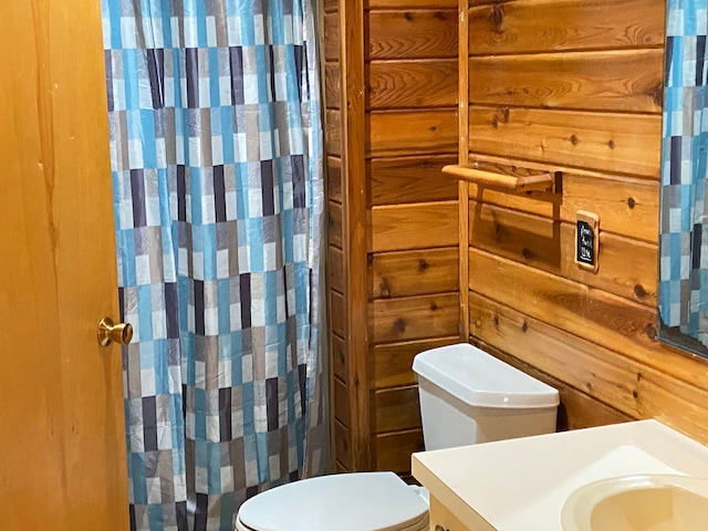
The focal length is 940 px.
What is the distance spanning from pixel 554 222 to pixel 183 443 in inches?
50.9

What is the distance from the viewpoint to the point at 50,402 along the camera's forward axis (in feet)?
5.80

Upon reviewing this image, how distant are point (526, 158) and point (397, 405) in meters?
0.88

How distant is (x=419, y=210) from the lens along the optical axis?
2.71 meters

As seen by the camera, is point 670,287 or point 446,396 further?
point 446,396

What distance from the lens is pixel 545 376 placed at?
92.7 inches

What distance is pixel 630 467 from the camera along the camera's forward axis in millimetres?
1763

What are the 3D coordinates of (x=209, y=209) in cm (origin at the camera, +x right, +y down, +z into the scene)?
(-41, -16, 270)

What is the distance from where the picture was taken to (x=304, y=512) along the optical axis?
231 cm

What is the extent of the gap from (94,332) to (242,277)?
3.01 ft

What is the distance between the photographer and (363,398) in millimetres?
2764

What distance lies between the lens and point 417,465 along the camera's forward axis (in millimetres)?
1812

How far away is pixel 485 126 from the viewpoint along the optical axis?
2.54 metres

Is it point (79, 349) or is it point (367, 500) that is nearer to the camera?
point (79, 349)

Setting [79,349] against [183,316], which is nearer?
[79,349]

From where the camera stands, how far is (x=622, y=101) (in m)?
1.98

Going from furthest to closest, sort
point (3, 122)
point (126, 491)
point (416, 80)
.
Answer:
point (416, 80) → point (126, 491) → point (3, 122)

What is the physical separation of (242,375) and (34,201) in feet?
4.09

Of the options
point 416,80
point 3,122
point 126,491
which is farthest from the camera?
point 416,80

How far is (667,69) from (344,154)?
104 cm

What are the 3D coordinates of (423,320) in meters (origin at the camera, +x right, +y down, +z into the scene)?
(0.20, 0.16, 2.77)

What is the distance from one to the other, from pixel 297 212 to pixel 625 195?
3.72ft

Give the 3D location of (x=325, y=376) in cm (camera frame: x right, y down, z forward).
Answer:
(-9, 35, 299)
